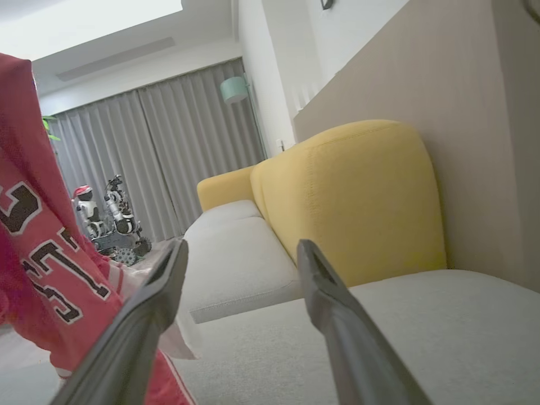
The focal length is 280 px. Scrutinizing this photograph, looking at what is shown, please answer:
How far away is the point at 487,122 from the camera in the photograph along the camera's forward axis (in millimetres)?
520

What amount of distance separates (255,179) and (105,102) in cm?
281.0

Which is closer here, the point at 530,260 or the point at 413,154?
the point at 530,260

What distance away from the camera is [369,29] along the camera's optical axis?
1281mm

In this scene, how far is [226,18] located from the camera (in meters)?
3.249

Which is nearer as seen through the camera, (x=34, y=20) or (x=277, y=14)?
(x=277, y=14)

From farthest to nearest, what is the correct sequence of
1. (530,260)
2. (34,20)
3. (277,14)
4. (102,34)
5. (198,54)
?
(198,54)
(102,34)
(34,20)
(277,14)
(530,260)

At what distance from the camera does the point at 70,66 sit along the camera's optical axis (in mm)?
3100

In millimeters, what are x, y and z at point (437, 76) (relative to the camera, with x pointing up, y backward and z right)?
(252, -606, 335)

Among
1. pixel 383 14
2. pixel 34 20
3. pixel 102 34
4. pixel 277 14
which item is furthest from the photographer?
pixel 102 34

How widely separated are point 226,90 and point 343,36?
1.956 m

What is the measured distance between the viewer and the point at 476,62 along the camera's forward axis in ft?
1.685

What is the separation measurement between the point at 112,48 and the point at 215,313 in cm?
356.9

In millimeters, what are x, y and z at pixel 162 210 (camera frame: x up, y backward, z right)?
(-104, -3749, -1501)

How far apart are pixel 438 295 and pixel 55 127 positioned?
4.555 metres

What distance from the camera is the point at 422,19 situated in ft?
2.005

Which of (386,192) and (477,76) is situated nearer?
(477,76)

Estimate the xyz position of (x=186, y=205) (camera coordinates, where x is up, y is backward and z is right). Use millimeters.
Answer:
(-43, -3782, -1162)

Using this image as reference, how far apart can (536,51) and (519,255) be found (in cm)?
33.1

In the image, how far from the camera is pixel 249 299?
0.679 m

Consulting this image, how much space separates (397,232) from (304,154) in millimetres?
271

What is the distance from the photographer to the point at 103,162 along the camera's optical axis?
11.913 ft

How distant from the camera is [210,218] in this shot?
206.8 cm
